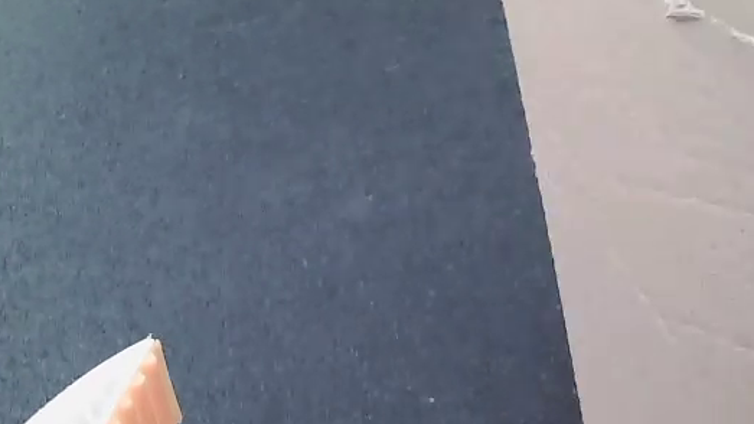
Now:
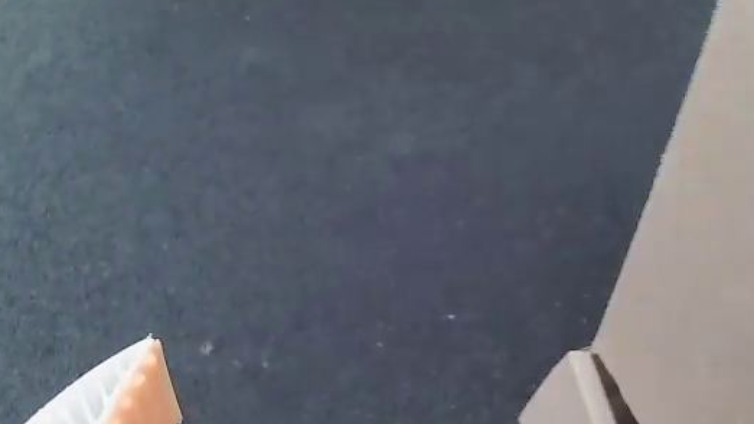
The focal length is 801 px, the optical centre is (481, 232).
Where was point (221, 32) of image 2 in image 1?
[157, 92]
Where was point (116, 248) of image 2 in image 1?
[70, 348]
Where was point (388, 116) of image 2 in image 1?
[345, 176]
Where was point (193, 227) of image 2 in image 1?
[148, 319]
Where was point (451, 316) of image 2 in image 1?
[431, 400]
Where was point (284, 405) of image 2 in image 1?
out of view
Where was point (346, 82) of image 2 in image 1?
[297, 141]
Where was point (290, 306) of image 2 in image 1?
[260, 401]
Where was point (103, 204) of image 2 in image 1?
[51, 298]
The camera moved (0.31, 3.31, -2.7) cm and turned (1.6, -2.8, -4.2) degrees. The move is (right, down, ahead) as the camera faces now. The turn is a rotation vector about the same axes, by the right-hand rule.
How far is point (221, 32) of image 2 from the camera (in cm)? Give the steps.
In image 1: (157, 92)
Lens distortion: too large to triangulate
Depth ≈ 34.6 cm
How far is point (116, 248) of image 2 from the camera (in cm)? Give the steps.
In image 1: (70, 348)
Lens distortion: too large to triangulate
Depth ≈ 29.3 cm
